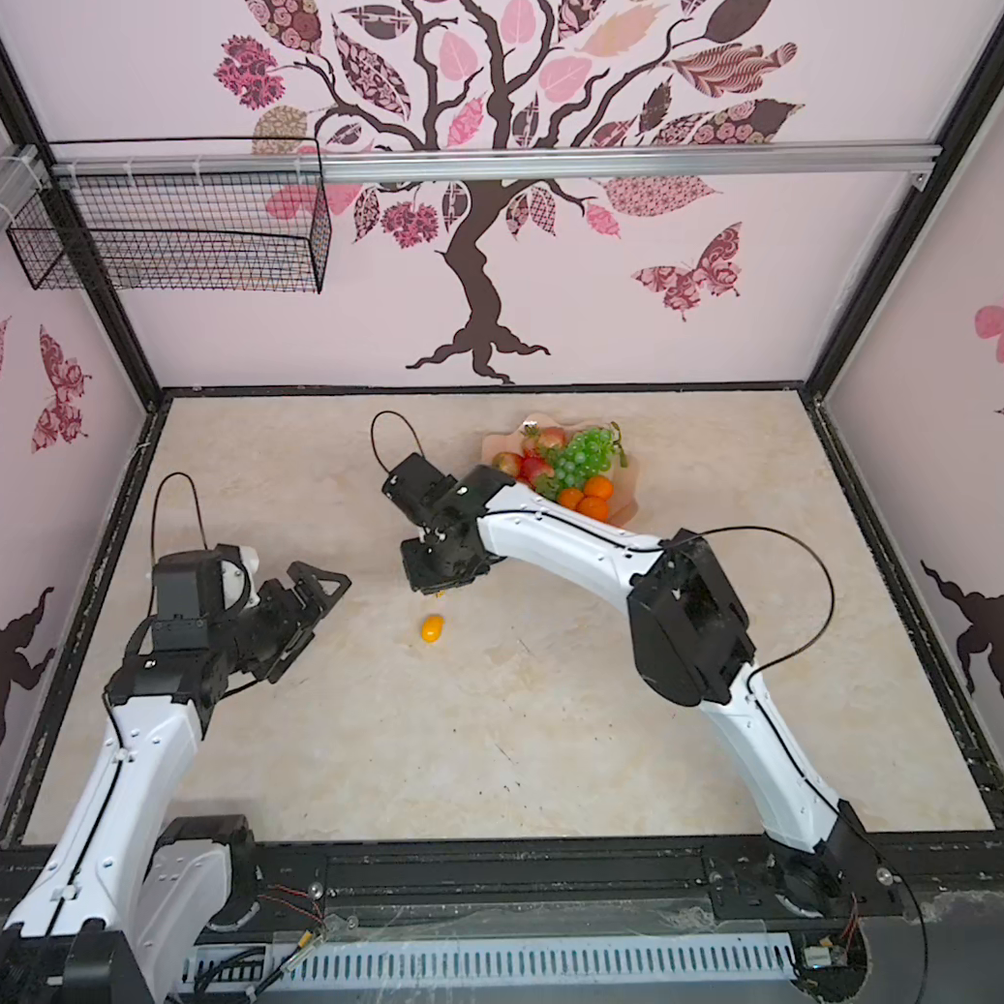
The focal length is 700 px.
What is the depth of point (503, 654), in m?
0.930
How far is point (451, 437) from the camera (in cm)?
117.1
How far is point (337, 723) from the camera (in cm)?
87.5
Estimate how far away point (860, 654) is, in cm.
93.0
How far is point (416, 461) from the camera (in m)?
0.790
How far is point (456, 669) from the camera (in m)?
0.914
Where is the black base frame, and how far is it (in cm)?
(926, 933), 69.3 cm
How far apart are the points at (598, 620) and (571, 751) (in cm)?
17.9
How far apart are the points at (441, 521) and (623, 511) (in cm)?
41.4
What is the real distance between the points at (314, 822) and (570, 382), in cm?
81.5
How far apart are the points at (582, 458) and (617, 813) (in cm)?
46.8
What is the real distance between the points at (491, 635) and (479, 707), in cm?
9.6
